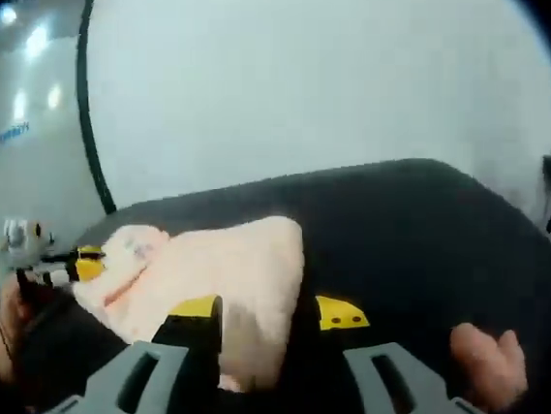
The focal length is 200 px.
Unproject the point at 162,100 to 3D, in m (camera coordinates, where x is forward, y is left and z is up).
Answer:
(0.512, 0.355, 0.336)

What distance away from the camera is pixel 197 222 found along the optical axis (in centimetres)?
36.7

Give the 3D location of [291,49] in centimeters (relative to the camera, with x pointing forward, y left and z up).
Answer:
(37.4, -4.1, 36.4)

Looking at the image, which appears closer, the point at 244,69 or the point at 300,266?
the point at 300,266

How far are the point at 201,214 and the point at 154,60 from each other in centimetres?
55.2

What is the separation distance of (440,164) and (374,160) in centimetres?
16.8

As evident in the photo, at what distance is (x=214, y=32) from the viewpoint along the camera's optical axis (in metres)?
0.39

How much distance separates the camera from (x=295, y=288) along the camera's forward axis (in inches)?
5.42

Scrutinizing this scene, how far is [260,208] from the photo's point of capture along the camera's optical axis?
354mm

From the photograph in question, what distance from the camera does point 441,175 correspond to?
29.4cm

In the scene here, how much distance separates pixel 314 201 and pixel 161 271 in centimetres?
24.5

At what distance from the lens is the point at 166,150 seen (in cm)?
58.4

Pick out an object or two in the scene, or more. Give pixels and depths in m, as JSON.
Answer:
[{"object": "towel", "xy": [223, 263], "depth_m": 0.159}, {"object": "table", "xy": [427, 234], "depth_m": 0.173}]

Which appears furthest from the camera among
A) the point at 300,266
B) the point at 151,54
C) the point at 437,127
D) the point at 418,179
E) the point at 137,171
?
the point at 137,171

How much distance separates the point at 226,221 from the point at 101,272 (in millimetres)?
227

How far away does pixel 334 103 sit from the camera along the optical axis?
0.41 metres

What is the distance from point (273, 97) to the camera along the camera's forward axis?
0.44 m

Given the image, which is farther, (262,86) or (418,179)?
(262,86)
